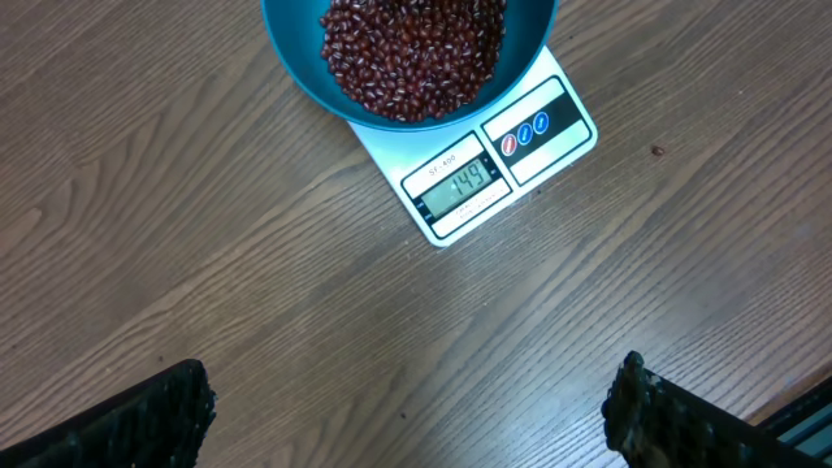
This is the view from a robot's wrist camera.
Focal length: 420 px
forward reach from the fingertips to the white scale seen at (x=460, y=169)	9.4 inches
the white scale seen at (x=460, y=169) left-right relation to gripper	right
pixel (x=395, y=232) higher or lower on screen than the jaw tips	higher
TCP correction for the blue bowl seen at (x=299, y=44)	3.0 inches to the left, 2.5 inches up
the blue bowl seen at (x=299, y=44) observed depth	10.6 inches
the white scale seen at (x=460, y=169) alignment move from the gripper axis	1.3 inches to the right, 1.0 inches down
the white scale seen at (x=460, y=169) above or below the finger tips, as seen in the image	above
